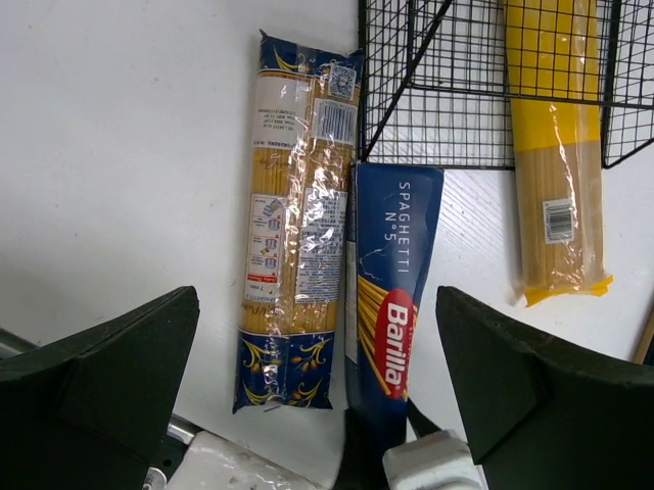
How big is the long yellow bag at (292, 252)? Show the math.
True size ≈ 26.5 cm
Edge pixels: (279, 402), (311, 49)
Size in the image = √((311 - 279)² + (402 - 49)²) = 354 px
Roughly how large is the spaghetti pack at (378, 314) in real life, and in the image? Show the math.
True size ≈ 19.6 cm
Edge pixels: (363, 419), (401, 165)
Size in the image = √((401 - 363)² + (419 - 165)²) = 257 px
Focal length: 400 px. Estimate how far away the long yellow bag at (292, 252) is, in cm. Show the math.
Distance = focal length × true size / size in the image = 400 × 26.5 / 354 = 29.9 cm
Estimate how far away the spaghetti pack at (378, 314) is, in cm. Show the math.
Distance = focal length × true size / size in the image = 400 × 19.6 / 257 = 30.5 cm
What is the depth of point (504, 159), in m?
0.362
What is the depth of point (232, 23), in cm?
28.9
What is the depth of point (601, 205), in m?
0.361
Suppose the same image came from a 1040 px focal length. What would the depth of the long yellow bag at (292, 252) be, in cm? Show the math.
Distance = focal length × true size / size in the image = 1040 × 26.5 / 354 = 77.9 cm
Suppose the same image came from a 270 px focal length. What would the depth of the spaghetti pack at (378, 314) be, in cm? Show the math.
Distance = focal length × true size / size in the image = 270 × 19.6 / 257 = 20.6 cm
